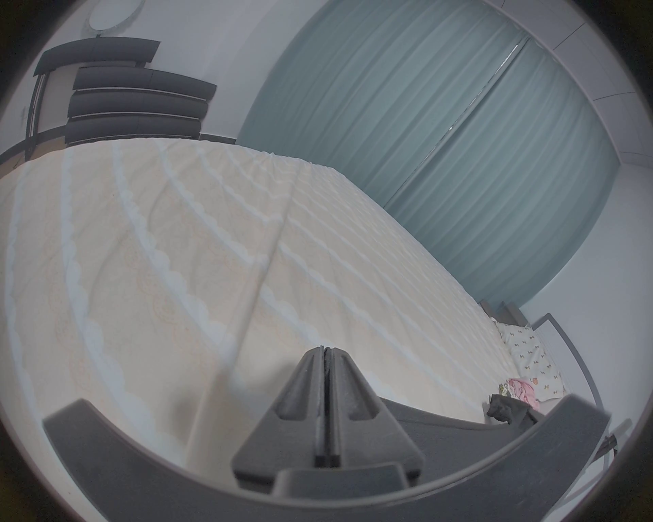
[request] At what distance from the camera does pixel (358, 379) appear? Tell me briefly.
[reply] Estimated at 0.063 metres.
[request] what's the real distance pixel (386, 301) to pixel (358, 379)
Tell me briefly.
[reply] It comes to 0.239 metres.
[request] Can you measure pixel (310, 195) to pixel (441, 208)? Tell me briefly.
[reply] I'd say 1.268 metres.
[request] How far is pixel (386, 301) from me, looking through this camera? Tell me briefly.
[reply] The camera is 0.284 metres from pixel (386, 301).
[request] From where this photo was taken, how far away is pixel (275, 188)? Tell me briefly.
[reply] 0.350 metres or so.
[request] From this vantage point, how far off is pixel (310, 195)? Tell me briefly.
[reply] 0.435 metres.
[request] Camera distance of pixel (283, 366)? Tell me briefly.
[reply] Roughly 0.125 metres from the viewpoint.
